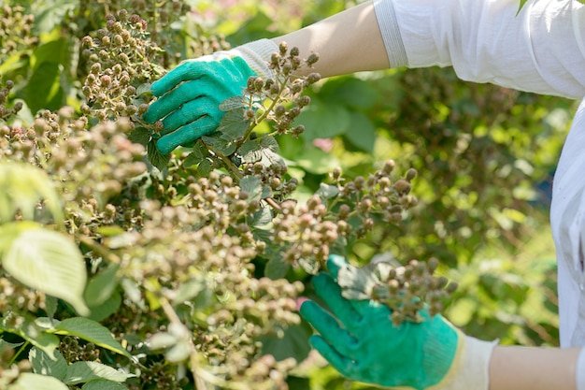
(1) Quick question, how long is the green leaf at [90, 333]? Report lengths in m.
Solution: 0.09m
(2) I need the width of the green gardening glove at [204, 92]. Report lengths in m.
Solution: 0.09m
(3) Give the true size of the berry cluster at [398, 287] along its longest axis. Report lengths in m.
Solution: 0.13m
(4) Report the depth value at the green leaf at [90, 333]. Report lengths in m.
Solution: 1.34m
